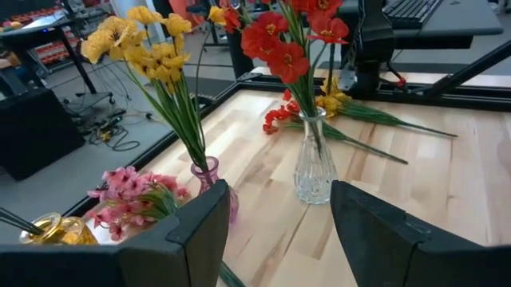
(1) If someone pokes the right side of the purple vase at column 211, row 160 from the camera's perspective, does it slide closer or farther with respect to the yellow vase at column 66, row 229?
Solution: Closer.
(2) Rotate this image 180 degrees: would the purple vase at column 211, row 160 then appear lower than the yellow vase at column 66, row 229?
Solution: Yes.
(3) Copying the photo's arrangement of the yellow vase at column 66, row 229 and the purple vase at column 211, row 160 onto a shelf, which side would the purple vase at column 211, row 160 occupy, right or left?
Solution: Right.
